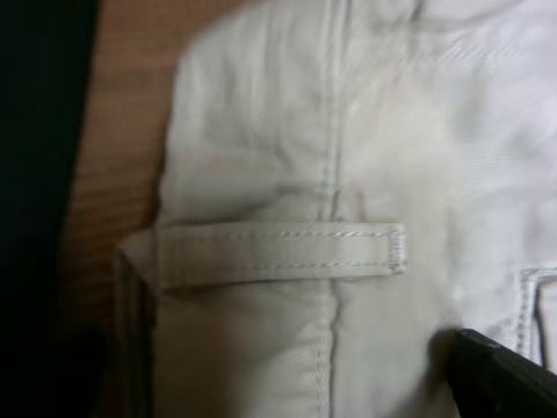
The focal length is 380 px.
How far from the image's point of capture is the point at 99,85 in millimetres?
120

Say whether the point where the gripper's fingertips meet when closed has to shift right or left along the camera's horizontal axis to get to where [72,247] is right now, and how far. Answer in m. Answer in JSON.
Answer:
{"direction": "left", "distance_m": 0.060}

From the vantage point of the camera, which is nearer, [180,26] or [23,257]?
[23,257]

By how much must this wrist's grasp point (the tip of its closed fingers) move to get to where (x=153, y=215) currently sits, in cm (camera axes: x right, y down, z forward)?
(-3.8, -3.2, 2.1)

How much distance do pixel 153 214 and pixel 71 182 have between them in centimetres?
2.6

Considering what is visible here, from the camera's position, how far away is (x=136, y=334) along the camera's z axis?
10.7 cm

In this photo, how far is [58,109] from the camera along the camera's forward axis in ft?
0.369

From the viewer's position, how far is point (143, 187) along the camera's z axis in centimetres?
11.7

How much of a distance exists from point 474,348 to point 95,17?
14.5cm

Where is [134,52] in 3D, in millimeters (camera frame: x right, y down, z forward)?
(-47, -51, 123)

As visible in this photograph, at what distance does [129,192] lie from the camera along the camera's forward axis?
116mm

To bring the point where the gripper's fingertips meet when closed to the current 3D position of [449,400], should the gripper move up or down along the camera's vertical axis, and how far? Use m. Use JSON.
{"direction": "down", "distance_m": 0.018}

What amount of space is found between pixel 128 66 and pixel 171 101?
18 mm

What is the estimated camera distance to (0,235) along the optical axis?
10.4cm

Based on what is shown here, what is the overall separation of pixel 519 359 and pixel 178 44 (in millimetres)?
128

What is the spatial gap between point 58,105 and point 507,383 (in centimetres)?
13.4

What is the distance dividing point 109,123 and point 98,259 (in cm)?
4.2

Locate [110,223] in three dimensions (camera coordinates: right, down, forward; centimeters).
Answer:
(-5.1, 0.4, 11.4)

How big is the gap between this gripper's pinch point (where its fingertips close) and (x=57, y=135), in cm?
8.7

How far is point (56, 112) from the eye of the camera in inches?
4.42

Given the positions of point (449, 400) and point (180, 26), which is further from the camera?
point (180, 26)

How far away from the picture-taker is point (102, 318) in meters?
0.109

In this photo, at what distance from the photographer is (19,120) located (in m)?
0.109

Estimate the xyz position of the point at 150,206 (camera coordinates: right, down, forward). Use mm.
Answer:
(-40, -1, 117)
